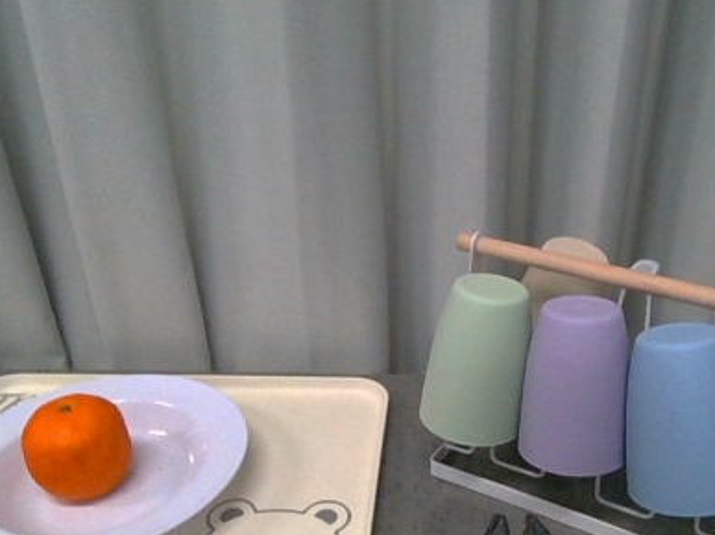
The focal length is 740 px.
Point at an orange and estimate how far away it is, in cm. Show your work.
Pixel: (74, 441)
Opposite edges: (60, 397), (93, 499)
Apparent span = sqrt((93 - 60)^2 + (499 - 397)^2) = 107 px
Actual span ≈ 7.9 cm
Depth = focal length * actual span / apparent span = 740 * 7.9 / 107 = 54.6 cm
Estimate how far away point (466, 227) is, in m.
0.656
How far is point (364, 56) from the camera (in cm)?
58.6
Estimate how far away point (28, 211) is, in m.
0.660
